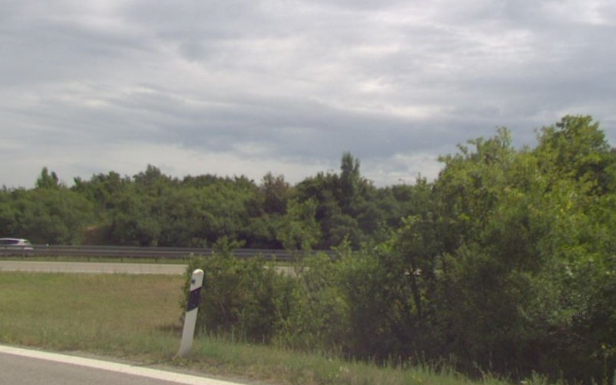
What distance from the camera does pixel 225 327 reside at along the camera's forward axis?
17.8m

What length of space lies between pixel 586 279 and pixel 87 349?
6990 mm

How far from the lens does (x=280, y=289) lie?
54.8 ft

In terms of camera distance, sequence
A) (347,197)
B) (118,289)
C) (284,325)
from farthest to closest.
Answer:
(347,197) → (118,289) → (284,325)

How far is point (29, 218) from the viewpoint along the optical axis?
61.6m

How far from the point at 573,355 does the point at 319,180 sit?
56.7 meters

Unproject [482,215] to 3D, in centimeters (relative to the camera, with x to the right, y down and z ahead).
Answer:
(314, 40, 1385)

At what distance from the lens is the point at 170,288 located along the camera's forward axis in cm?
2899

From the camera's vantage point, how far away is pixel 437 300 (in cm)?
1353

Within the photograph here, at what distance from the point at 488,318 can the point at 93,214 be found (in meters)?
67.7

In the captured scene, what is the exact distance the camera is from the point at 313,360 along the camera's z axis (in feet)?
45.4

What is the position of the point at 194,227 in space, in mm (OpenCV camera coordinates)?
(-9597, 2911, 62963)

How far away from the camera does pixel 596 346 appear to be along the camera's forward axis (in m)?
10.7

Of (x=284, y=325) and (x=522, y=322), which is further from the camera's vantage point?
(x=284, y=325)

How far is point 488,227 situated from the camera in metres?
13.8

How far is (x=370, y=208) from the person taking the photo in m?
63.5

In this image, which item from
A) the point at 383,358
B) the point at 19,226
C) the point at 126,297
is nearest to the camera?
the point at 383,358

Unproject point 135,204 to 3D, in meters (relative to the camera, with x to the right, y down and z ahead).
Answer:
(-15.12, 1.04, 64.86)

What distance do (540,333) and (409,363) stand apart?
387 centimetres

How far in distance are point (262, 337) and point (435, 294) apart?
5.14 meters

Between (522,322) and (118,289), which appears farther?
(118,289)

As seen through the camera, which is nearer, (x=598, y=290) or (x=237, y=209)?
(x=598, y=290)

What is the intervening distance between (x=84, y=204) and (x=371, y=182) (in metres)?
27.5
